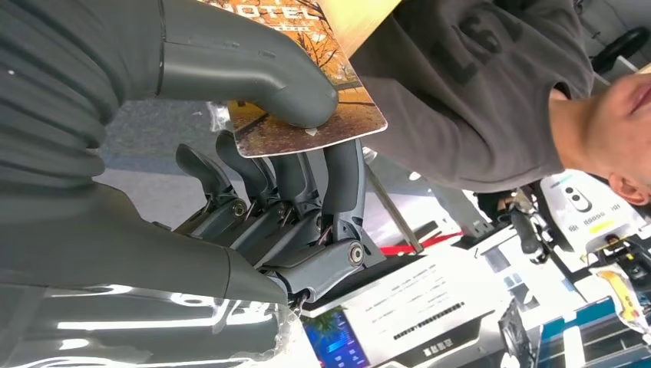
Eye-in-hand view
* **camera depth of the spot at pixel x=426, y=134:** 492 millimeters
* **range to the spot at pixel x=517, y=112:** 496 millimeters
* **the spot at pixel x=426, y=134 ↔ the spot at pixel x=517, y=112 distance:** 145 millimeters
